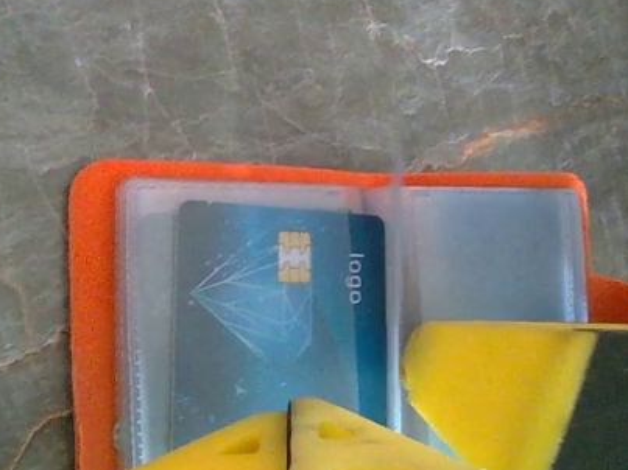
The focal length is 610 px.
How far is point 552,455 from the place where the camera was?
10.6 cm

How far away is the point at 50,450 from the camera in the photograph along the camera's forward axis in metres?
0.108

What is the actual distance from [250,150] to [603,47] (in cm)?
19.6

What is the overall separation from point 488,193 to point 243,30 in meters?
0.078

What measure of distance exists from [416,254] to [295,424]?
78mm

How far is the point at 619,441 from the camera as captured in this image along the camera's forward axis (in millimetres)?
104

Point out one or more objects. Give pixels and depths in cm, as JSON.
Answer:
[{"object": "teal card", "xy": [270, 318], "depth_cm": 13.1}, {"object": "open card holder", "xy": [92, 332], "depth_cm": 11.3}]

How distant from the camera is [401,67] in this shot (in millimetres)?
177

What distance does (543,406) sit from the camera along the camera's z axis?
0.108 metres

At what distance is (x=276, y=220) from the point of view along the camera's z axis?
13.4 centimetres

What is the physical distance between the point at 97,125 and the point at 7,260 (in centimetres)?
3.1

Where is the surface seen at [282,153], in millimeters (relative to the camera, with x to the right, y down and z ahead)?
(-8, -20, 146)

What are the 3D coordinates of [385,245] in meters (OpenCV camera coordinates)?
(0.017, 0.002, 0.150)

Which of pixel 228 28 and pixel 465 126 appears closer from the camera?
pixel 228 28

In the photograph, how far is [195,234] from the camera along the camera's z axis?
0.124 metres

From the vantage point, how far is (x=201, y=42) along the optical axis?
0.437 feet

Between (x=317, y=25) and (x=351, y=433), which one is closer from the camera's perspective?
(x=351, y=433)

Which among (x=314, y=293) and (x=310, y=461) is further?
(x=314, y=293)
